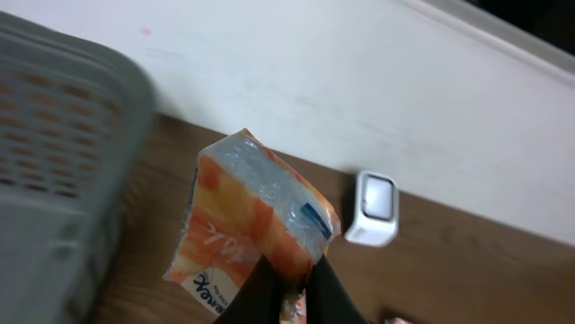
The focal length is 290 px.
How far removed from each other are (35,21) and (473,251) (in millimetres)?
946

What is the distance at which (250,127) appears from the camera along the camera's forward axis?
572 mm

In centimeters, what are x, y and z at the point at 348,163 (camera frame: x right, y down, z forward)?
(12.6, 0.2, 63.2)

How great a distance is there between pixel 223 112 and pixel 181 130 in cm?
9.6

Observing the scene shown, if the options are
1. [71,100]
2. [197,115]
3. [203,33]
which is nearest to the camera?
[71,100]

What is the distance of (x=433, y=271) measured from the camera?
0.601 m

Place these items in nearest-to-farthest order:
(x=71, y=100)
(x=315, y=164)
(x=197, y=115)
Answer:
(x=71, y=100) < (x=197, y=115) < (x=315, y=164)

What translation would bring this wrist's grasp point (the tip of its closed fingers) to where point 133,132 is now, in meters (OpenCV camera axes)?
(-0.125, -0.057, 0.139)

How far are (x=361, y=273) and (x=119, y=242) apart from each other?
406 millimetres

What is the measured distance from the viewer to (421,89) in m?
0.477

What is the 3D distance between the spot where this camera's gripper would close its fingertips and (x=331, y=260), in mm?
463

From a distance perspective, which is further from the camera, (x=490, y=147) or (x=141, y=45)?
(x=490, y=147)

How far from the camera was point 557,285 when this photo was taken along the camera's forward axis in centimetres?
72.1

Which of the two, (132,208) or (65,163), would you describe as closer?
(65,163)

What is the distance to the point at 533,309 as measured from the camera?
645 millimetres

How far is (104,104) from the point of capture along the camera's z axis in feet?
0.877

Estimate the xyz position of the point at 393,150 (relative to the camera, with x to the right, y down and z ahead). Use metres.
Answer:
(0.210, -0.023, 0.589)

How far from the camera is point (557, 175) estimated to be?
609 mm

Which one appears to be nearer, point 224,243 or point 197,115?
point 224,243

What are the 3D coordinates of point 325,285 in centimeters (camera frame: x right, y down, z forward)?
(0.8, 2.9, 6.8)

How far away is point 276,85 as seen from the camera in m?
0.492

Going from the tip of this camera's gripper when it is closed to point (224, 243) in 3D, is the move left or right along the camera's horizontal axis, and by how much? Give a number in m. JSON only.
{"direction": "left", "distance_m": 0.021}

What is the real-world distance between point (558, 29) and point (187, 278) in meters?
0.667

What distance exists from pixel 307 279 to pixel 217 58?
44.7cm

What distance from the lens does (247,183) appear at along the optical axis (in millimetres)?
84

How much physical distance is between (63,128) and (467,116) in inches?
23.16

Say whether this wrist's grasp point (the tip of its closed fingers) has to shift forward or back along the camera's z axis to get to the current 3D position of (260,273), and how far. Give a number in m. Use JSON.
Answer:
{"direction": "back", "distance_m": 0.020}
